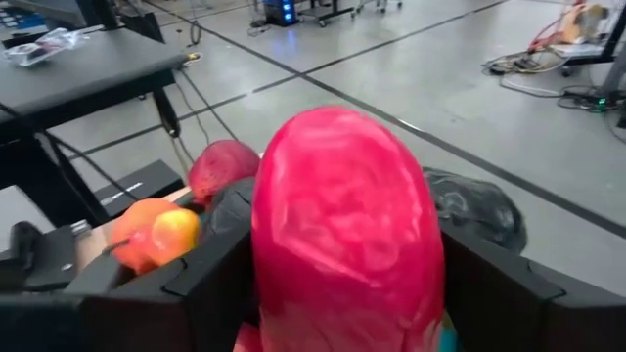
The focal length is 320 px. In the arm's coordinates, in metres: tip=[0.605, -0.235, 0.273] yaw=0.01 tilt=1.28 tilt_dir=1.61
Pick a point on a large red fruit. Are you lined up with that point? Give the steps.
Large red fruit: pixel (341, 225)
Spot straight below the gripper: (344, 232)
Gap right in the image ≈ -0.001 m
Gap up in the image ≈ -0.023 m (measured in the arm's xy plane; from this camera angle, the point appears above the landing spot)
Image right, in the arm's axes = (cos(yaw), sin(yaw)) = (cos(0.01), sin(0.01)) = (1.000, 0.010)
Image up, in the arm's axes = (-sin(yaw), cos(yaw)) = (-0.010, 1.000)
Move = gap right × image right + gap up × image up = -0.001 × (1.000, 0.010) + (-0.023) × (-0.010, 1.000) = (-0.001, -0.023) m
Target = tip + move = (0.605, -0.235) + (-0.001, -0.023) = (0.604, -0.258) m
Length of the move = √((-0.001)² + (-0.023)²) = 0.023 m
Lined up (within 0.02 m)? 0.023 ≥ 0.02, so no
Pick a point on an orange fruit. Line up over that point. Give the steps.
Orange fruit: pixel (156, 235)
Spot straight below the gripper: (344, 232)
Gap right in the image ≈ -0.092 m
Gap up in the image ≈ 0.031 m
Image right, in the arm's axes = (cos(yaw), sin(yaw)) = (cos(0.01), sin(0.01)) = (1.000, 0.010)
Image up, in the arm's axes = (-sin(yaw), cos(yaw)) = (-0.010, 1.000)
Move = gap right × image right + gap up × image up = -0.092 × (1.000, 0.010) + 0.031 × (-0.010, 1.000) = (-0.092, 0.030) m
Target = tip + move = (0.605, -0.235) + (-0.092, 0.030) = (0.513, -0.205) m
Length of the move = √((-0.092)² + 0.030²) = 0.097 m
Lined up to begin with (within 0.02 m)? 0.097 ≥ 0.02, so no
